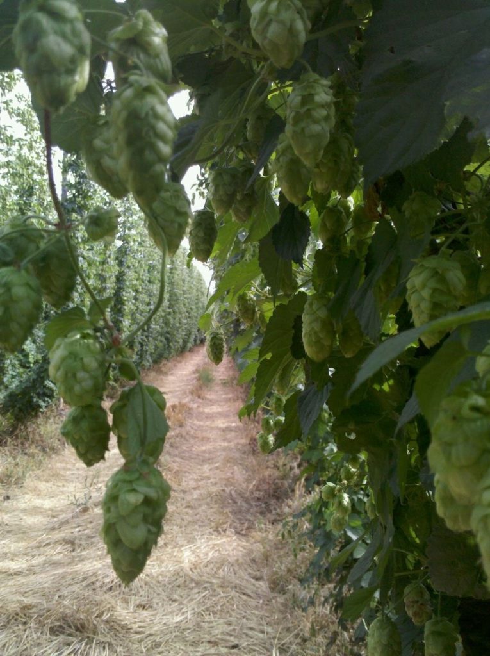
The hop cone at pixel 143,136 length? Tell me briefly. Roughly 45 millimeters at its longest.
Estimate how far from the lens the green leaf at pixel 276,346 is. Tell me briefly. It's roughly 642 millimeters from the lens.
Need depth of the vine stem at pixel 63,220 from the camera. Tell me briefly. Maybe 365 millimeters.
